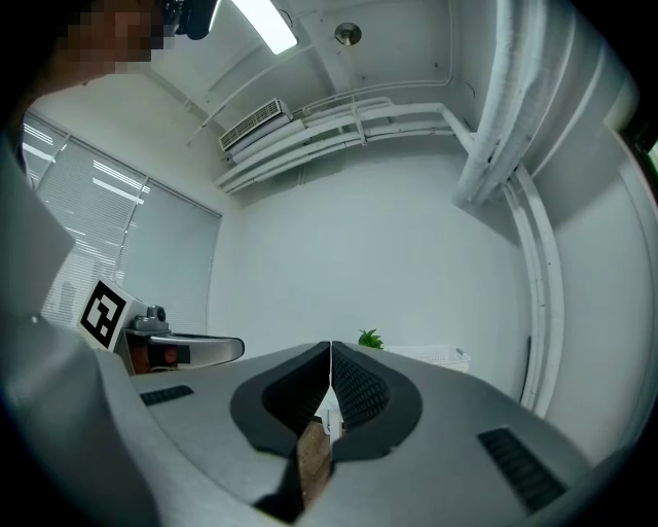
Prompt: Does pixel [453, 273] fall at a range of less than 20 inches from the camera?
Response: No

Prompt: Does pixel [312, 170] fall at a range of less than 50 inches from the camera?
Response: No

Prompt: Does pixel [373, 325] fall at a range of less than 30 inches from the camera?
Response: No

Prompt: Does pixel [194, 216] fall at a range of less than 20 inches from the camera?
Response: No

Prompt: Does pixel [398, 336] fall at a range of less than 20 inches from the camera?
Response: No

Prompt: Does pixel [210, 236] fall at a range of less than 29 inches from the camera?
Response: No

